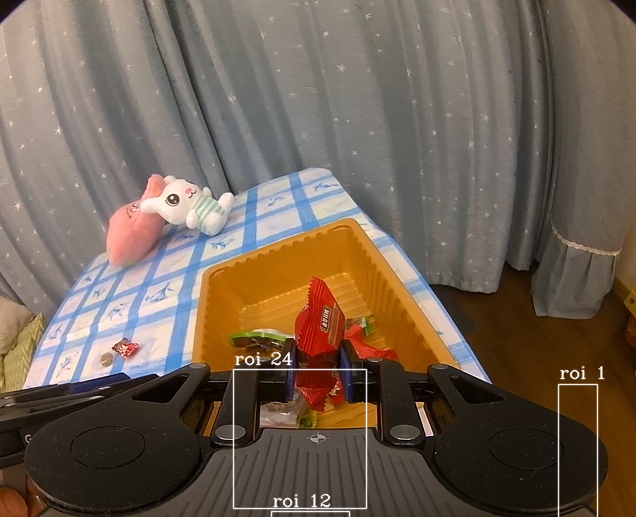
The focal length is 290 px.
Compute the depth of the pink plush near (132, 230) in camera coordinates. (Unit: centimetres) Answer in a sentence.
Its depth is about 57.6 centimetres.
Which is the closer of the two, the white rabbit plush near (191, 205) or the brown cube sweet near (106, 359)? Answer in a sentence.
The brown cube sweet is closer to the camera.
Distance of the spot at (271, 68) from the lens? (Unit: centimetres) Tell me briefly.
About 66.8 centimetres.
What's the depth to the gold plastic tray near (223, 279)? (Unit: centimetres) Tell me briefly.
Looks like 38.9 centimetres.
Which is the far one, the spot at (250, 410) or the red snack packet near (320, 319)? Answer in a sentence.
That would be the red snack packet near (320, 319).
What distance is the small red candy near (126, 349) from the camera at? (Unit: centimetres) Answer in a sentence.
I'd estimate 38.1 centimetres.
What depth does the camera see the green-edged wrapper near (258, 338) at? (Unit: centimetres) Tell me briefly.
Looks like 31.6 centimetres.
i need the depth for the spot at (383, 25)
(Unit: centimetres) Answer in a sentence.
It's roughly 63.0 centimetres from the lens.
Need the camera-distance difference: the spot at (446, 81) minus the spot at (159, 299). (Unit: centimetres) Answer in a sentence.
The gap is 26.2 centimetres.
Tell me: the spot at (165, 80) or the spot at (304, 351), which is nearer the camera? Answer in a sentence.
The spot at (304, 351) is closest.
